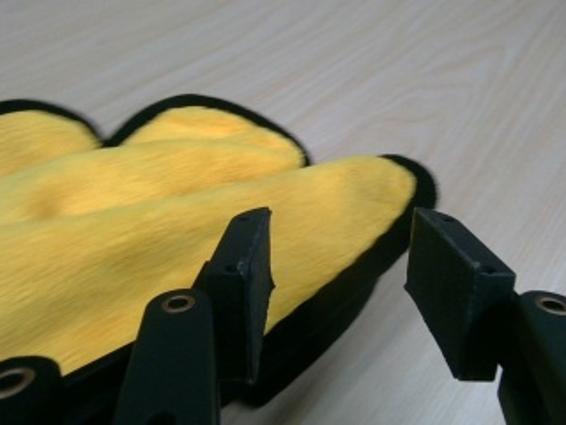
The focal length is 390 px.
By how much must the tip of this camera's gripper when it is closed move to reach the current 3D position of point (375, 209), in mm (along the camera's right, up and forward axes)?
(24, 9, 56)

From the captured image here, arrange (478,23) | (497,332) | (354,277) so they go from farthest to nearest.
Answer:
(478,23)
(354,277)
(497,332)

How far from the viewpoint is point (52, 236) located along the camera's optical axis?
0.401 ft

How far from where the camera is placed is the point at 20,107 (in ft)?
0.575

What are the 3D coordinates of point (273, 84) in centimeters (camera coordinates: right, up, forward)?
(-0.5, 7.6, 22.9)

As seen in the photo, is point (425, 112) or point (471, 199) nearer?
point (471, 199)

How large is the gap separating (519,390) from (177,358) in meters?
0.057

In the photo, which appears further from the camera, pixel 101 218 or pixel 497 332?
pixel 101 218

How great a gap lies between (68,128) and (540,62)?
11.35 inches

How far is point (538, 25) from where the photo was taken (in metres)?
0.275

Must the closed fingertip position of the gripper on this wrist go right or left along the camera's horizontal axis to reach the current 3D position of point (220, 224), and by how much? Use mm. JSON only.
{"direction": "left", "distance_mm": 38}

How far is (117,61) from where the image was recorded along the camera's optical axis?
238 mm

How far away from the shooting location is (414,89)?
9.04 inches

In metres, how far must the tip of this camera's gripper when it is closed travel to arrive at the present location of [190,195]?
0.063

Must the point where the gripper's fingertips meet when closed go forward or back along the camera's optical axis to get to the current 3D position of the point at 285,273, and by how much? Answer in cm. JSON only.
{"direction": "forward", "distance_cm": 3.3}

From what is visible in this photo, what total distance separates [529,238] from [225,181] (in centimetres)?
14.3

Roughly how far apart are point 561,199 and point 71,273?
219mm

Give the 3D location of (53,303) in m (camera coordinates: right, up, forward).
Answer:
(-0.068, -0.027, 0.119)

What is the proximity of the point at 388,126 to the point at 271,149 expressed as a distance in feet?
0.247

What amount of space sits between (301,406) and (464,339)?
0.082 metres

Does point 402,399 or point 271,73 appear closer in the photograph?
point 402,399

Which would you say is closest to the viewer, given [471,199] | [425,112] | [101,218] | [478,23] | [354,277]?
[101,218]

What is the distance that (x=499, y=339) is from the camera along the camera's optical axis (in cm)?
7.0

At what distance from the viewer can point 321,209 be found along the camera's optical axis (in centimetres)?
16.0

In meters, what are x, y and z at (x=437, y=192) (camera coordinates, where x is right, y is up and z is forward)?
(0.077, 0.010, 0.187)

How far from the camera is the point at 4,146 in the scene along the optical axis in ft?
0.558

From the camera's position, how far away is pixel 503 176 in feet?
0.637
